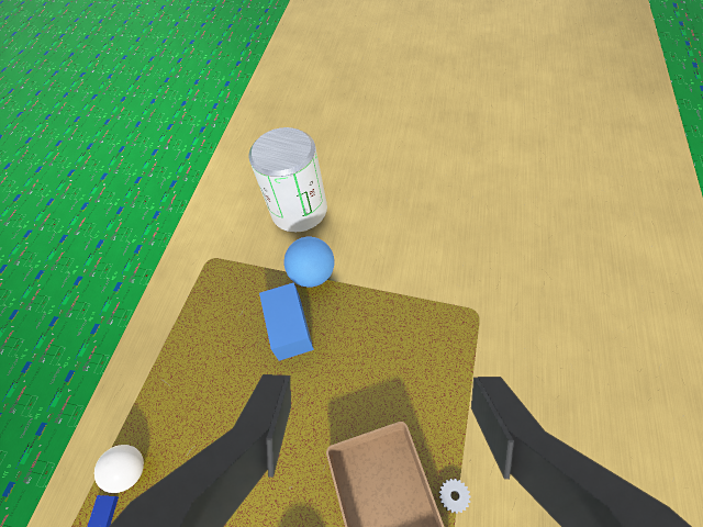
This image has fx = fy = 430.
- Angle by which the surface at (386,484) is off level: 0°
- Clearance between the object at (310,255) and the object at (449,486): 23 centimeters
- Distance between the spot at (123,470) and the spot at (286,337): 18 centimeters
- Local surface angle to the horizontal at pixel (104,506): 1°
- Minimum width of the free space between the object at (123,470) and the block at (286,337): 15 centimeters
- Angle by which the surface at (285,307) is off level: 0°
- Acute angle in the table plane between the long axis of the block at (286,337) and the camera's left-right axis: 73°
